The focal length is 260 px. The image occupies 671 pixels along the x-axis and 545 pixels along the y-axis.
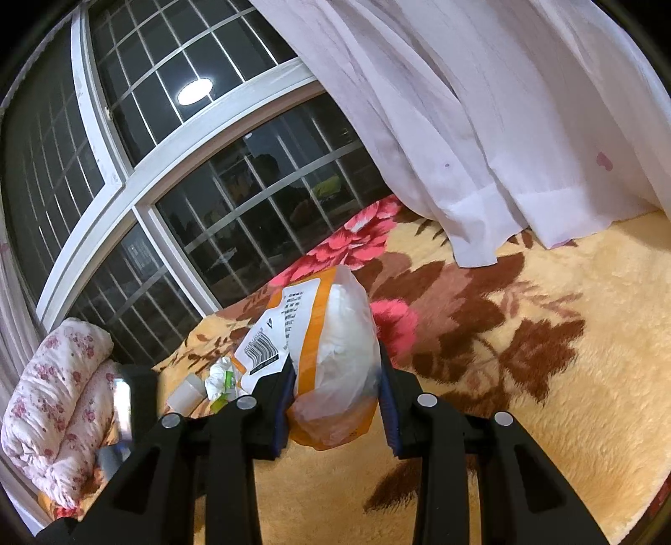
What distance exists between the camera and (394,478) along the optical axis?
13.9 centimetres

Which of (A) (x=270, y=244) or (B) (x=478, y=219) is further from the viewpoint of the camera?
(A) (x=270, y=244)

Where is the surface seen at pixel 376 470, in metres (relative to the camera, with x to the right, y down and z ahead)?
(0.028, 0.132, 0.155)

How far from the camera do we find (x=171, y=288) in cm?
73.1

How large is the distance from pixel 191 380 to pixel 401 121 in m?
0.514

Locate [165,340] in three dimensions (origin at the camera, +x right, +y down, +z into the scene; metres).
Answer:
(-0.648, 0.186, 0.799)

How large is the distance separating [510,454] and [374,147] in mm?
433

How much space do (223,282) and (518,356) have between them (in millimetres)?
778

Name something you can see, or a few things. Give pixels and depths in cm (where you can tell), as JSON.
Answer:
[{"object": "orange-white plastic bag", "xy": [331, 356], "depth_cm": 9.4}, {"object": "barred window", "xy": [230, 218]}]

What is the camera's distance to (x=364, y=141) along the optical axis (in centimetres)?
37.1

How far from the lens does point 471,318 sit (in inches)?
9.93

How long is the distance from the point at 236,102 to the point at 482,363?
641mm

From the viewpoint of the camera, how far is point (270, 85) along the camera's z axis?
16.64 inches

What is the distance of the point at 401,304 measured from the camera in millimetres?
335

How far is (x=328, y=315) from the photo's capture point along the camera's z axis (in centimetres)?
10.4

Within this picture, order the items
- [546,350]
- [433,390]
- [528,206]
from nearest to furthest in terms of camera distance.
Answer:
[546,350] < [433,390] < [528,206]

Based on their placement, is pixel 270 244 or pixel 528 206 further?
pixel 270 244

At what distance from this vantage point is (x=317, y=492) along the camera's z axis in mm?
161
